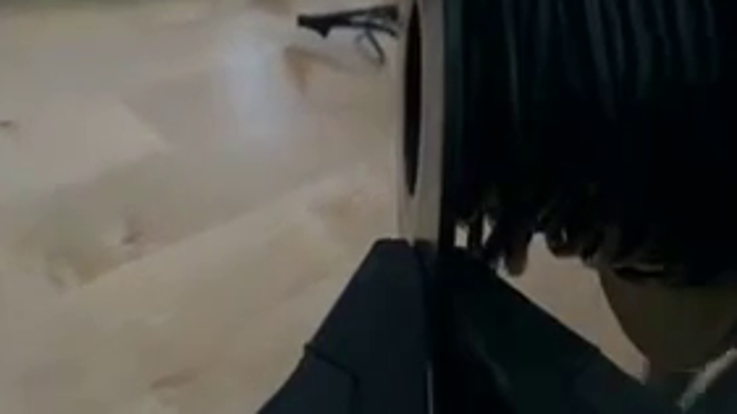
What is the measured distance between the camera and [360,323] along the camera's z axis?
0.270ft

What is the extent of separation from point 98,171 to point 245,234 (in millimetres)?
62

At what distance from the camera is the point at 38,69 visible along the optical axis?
0.360 m

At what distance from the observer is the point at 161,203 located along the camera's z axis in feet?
1.074

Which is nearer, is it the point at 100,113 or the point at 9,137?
the point at 9,137

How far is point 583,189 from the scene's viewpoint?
11.6 cm

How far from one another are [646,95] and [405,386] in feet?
0.195

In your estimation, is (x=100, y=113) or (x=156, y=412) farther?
(x=100, y=113)

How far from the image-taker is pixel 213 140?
38.0 centimetres

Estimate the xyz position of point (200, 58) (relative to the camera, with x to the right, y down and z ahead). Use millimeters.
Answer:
(-87, -77, 432)

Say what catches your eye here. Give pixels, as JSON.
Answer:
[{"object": "spooled cord", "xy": [612, 53]}]

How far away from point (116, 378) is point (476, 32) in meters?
0.184

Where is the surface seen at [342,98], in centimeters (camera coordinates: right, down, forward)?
(-1.5, -6.1, 47.1)

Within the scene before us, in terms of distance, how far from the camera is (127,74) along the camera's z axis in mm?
388

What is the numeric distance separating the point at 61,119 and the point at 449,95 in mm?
278

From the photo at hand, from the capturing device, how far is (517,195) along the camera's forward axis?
115mm

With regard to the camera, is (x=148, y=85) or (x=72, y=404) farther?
(x=148, y=85)

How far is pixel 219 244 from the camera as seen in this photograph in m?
0.323
